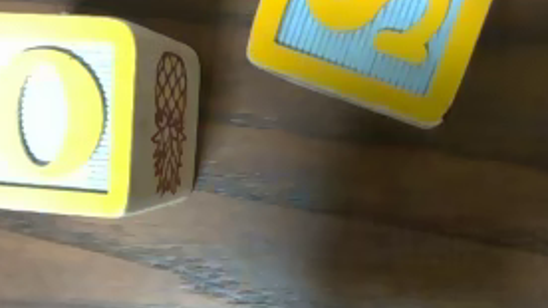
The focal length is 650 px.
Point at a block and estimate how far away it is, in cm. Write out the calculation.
Pixel: (74, 84)
Endpoints: (69, 213), (78, 17)
Size in the image = sqrt((78 - 69)^2 + (213 - 17)^2) = 196 px
Actual size ≈ 2.9 cm
Distance from the camera = focal length * actual size / size in the image = 650 * 2.9 / 196 = 9.6 cm
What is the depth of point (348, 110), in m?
0.119
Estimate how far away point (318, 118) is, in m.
0.120
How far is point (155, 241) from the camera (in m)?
0.127
